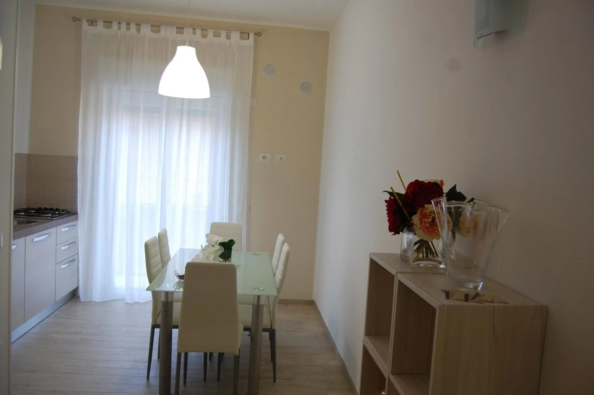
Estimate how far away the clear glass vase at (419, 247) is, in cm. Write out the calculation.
Endpoints: (400, 249), (442, 249)
Physical size ≈ 15.4 cm
Size in the image = 442 - 400 = 42 px
Focal length ≈ 440 px
Depth = focal length * physical size / size in the image = 440 * 15.4 / 42 = 161.3 cm
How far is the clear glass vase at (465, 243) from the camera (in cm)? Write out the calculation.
Endpoints: (477, 200), (477, 289)
Physical size ≈ 25.9 cm
Size in the image = 289 - 200 = 89 px
Depth = focal length * physical size / size in the image = 440 * 25.9 / 89 = 128.0 cm
